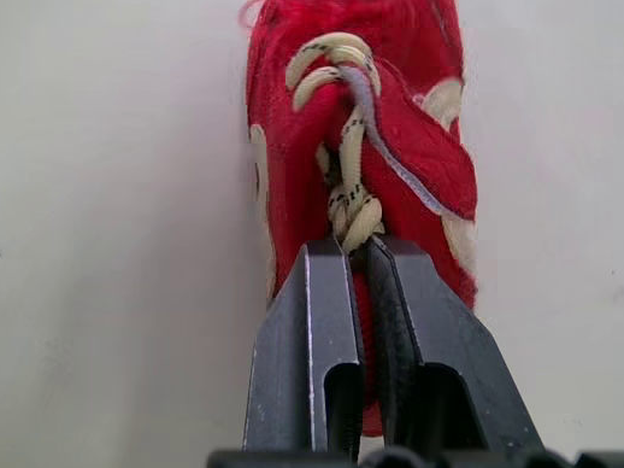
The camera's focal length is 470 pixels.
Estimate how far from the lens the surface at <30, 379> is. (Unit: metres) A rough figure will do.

about 0.14 m

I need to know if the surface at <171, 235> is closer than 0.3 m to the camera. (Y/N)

Y

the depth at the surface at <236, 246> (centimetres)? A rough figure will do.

about 15 cm

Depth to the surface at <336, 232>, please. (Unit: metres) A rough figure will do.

about 0.11 m

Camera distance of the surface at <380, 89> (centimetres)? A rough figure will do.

about 12 cm

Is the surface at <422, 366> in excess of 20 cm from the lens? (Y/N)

N

